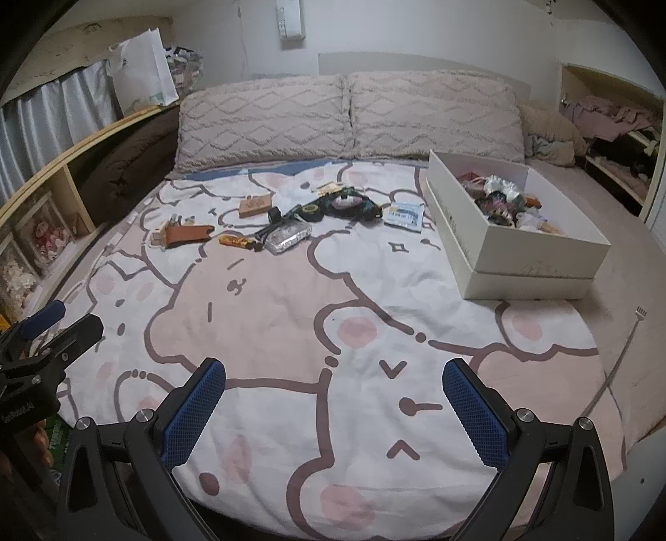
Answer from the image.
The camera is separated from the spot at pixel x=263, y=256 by 0.41 metres.
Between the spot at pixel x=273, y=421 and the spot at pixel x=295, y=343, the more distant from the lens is the spot at pixel x=295, y=343.
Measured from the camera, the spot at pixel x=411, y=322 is 0.30 metres away.
